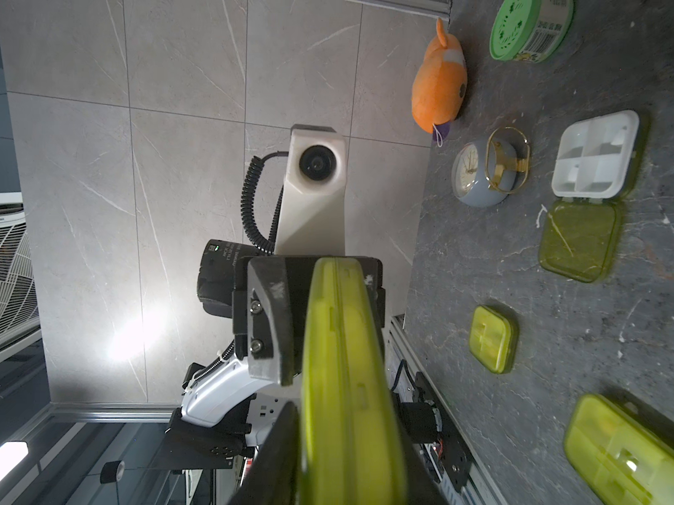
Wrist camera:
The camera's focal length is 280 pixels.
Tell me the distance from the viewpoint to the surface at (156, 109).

From the lens, the surface at (156, 109) is about 25.4 inches away.

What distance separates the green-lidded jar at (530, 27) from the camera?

The distance between the lens and the green-lidded jar at (530, 27) is 11.9 inches.

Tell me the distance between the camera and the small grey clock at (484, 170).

In camera coordinates, the small grey clock at (484, 170) has a depth of 14.1 inches.

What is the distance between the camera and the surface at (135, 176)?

The surface at (135, 176) appears at a camera distance of 26.3 inches.

